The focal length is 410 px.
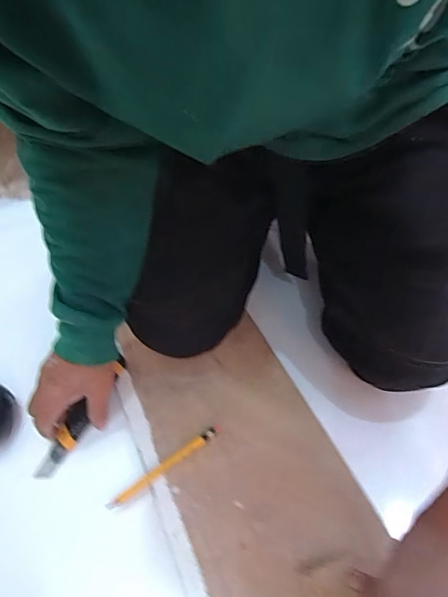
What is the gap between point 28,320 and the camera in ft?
2.540

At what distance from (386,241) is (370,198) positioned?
0.148 ft

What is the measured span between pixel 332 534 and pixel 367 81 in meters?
0.384

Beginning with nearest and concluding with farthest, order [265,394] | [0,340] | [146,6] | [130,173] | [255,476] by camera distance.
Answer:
[146,6], [130,173], [255,476], [265,394], [0,340]

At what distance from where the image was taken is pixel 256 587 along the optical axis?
1.180ft

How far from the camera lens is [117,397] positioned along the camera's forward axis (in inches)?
19.55

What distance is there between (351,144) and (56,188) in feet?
0.910

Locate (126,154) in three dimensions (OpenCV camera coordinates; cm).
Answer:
(-8.7, -12.5, 37.4)

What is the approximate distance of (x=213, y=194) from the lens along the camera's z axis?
446 millimetres

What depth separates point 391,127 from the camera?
40.3 centimetres

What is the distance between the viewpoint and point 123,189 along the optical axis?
39.2 centimetres

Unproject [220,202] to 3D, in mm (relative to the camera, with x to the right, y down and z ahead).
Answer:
(-5, -99, 450)

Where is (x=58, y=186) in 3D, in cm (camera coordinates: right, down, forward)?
(-15.0, -9.9, 37.5)

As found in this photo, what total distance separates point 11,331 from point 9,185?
0.301 metres

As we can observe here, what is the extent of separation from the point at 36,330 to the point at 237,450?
516 millimetres

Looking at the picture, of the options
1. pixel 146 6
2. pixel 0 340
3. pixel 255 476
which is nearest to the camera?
pixel 146 6

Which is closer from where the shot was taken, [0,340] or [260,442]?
[260,442]

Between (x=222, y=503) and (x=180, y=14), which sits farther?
(x=222, y=503)

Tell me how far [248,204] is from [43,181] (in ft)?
0.672

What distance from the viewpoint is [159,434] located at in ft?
1.522

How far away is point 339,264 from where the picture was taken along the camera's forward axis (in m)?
0.451

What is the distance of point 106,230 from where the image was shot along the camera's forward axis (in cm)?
40.6

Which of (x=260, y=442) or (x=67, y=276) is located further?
(x=260, y=442)
